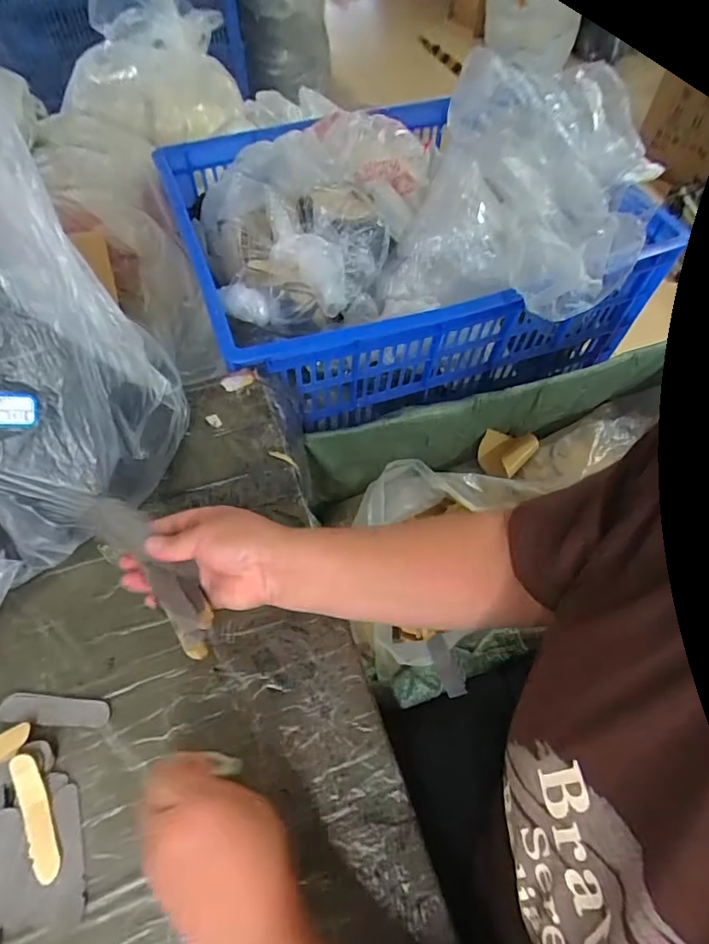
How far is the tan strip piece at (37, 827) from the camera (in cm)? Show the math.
Opposite edges: (21, 752), (51, 884)
Physical size ≈ 9.5 cm
Size in the image = √((51 - 21)² + (884 - 752)²) = 135 px
Focal length ≈ 510 px
Distance from the camera = focal length × physical size / size in the image = 510 × 9.5 / 135 = 35.9 cm
